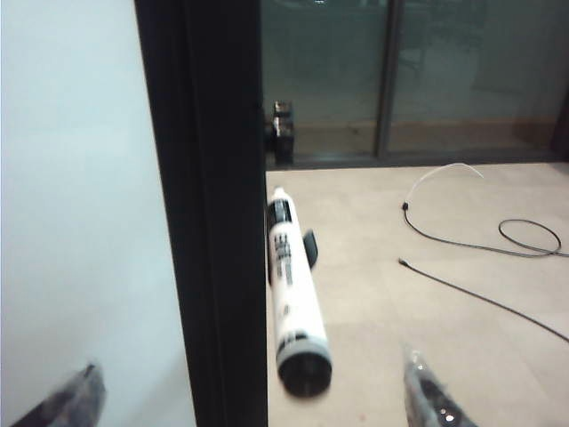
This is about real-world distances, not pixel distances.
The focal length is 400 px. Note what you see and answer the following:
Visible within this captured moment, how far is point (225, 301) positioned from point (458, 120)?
96.43 inches

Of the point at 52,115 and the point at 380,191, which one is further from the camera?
the point at 380,191

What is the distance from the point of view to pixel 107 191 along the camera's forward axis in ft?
0.48

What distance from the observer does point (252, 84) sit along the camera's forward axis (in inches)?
4.72

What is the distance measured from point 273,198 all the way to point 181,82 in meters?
0.09

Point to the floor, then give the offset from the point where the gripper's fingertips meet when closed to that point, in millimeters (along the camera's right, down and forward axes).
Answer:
(427, 294), offset (498, 257, 1347)

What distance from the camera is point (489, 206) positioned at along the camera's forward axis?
80.96 inches

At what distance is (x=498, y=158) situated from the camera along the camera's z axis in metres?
2.47

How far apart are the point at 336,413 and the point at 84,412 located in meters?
1.07

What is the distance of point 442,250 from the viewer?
1.70 meters

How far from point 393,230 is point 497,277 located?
0.45 m

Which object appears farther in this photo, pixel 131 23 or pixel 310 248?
pixel 310 248

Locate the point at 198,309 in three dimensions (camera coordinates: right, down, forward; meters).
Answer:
(-0.038, 0.040, 0.169)

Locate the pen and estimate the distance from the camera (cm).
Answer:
(293, 294), 13.3 cm

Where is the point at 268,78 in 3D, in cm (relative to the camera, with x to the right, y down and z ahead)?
(-11.1, -68.5, 207.7)

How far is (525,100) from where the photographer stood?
2.32 m

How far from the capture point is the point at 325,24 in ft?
6.51

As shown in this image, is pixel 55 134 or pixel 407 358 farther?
pixel 407 358

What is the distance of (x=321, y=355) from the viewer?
11.1 cm

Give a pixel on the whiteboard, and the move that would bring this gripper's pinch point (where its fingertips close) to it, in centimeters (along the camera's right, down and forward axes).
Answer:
(81, 197), offset (-6.6, -4.3, 5.1)
